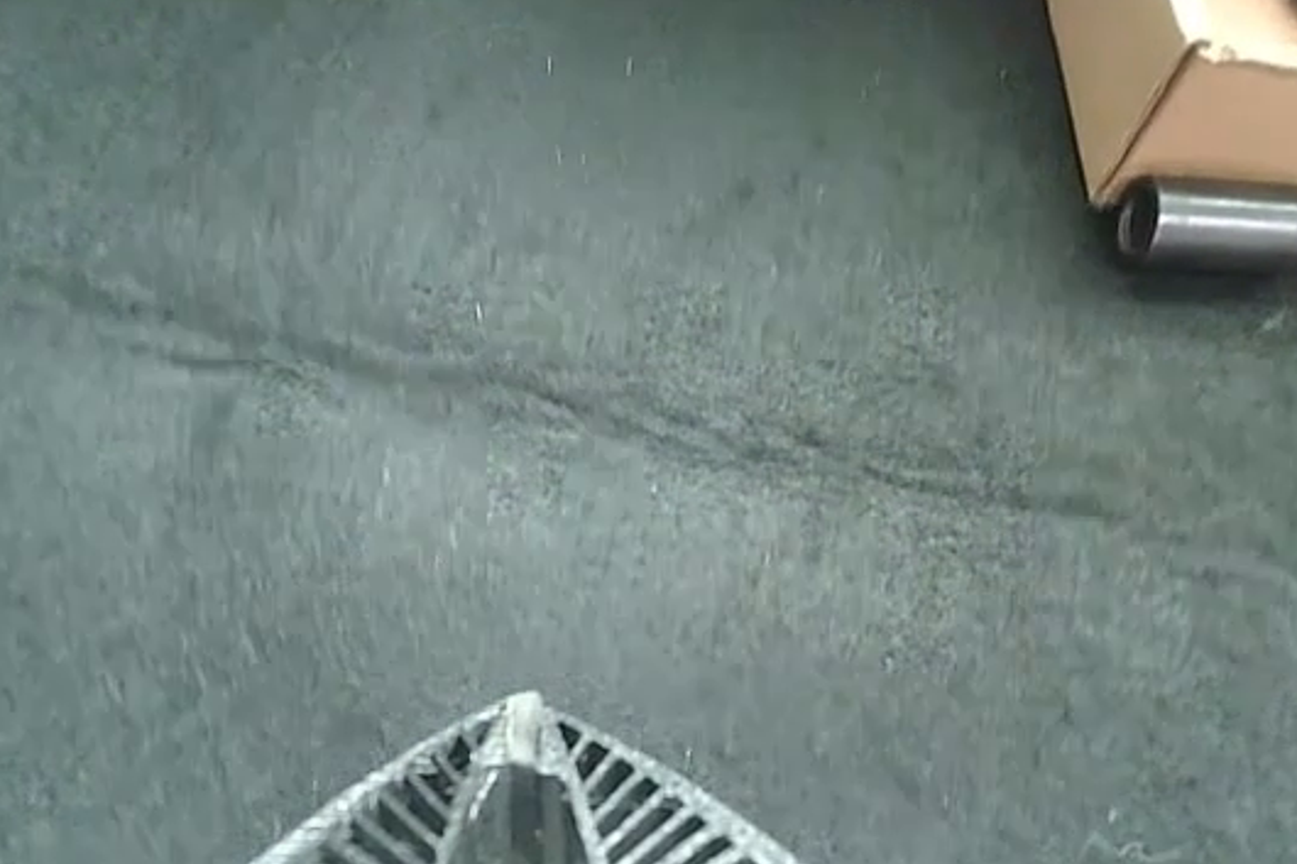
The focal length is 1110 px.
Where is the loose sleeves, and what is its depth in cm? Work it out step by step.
Position in the image: (1224, 221)
Opposite edges: (1217, 270), (1223, 182)
Size in pixels = sqrt((1223 - 1217)**2 + (270 - 182)**2) = 88 px
Physical size ~ 1.6 cm
Depth = focal length * physical size / size in pixels = 1110 * 1.6 / 88 = 20.2 cm
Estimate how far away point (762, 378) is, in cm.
20.3
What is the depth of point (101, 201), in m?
0.205
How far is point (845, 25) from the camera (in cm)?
24.1
